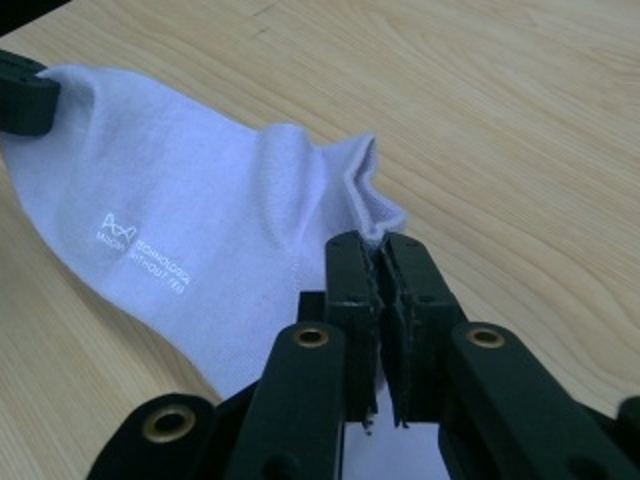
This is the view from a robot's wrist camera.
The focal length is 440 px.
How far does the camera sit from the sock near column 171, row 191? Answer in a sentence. From where the picture was taken, the sock near column 171, row 191 is about 15.4 cm away.
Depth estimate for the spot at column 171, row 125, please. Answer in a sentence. The distance between the lens and the spot at column 171, row 125 is 16.2 cm.
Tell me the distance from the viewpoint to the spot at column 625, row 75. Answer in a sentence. The camera sees the spot at column 625, row 75 at a depth of 24.6 cm.
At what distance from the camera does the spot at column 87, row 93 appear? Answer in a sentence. The range from the camera to the spot at column 87, row 93 is 16.5 cm.
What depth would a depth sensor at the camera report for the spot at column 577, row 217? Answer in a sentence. The estimated depth of the spot at column 577, row 217 from the camera is 19.9 cm.
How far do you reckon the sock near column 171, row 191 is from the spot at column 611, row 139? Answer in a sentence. A straight line from the sock near column 171, row 191 to the spot at column 611, row 139 would be 21.9 cm long.
